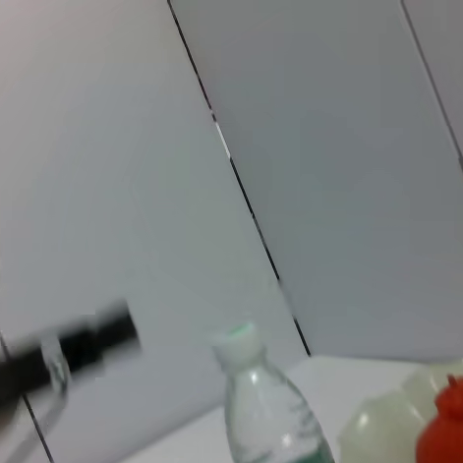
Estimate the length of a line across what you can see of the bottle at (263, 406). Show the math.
Physical size: about 5.2 cm
Edges: (225, 422), (300, 392)
Size in pixels = sqrt((300 - 225)^2 + (422 - 392)^2) = 81 px
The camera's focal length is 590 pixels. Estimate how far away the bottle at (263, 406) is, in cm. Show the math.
Depth = focal length * physical size / size in pixels = 590 * 5.2 / 81 = 37.9 cm
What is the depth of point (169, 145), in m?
0.916
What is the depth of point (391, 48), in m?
0.611
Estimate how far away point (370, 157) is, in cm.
68.9
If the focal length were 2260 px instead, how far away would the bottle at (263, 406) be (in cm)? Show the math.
Depth = focal length * physical size / size in pixels = 2260 * 5.2 / 81 = 145.1 cm
